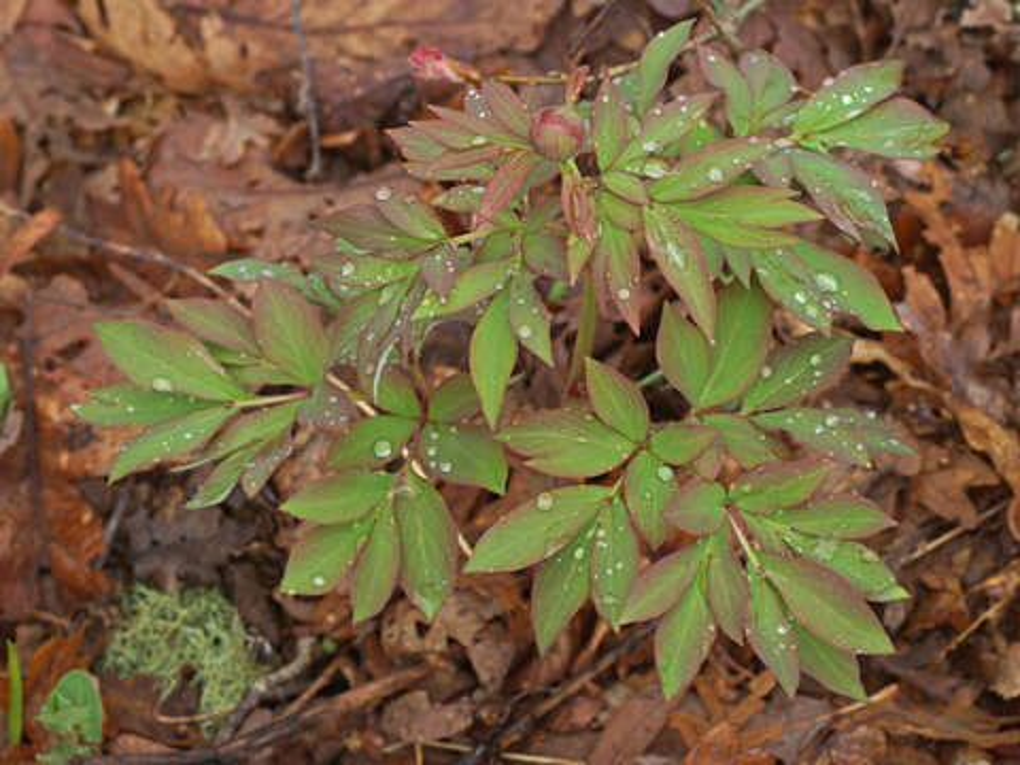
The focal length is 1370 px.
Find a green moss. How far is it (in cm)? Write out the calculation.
Position in the image: (183, 642)
Edges: (122, 615), (256, 674)
Size in pixels = √((256 − 122)² + (674 − 615)²) = 146 px
Real size ≈ 7.2 cm
Depth = focal length × real size / size in pixels = 1370 × 7.2 / 146 = 67.6 cm
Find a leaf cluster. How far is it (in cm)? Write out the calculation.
Position in the image: (519, 290)
Edges: (86, 417), (895, 321)
Size in pixels = √((895 − 86)² + (417 − 321)²) = 815 px
Real size ≈ 30.1 cm
Depth = focal length × real size / size in pixels = 1370 × 30.1 / 815 = 50.6 cm
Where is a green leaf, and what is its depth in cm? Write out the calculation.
Position in the image: (836, 432)
Edges: (755, 415), (910, 449)
Size in pixels = √((910 − 755)² + (449 − 415)²) = 159 px
Real size ≈ 6.1 cm
Depth = focal length × real size / size in pixels = 1370 × 6.1 / 159 = 52.6 cm
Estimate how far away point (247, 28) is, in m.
0.791
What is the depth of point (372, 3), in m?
0.787
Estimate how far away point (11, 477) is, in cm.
67.9
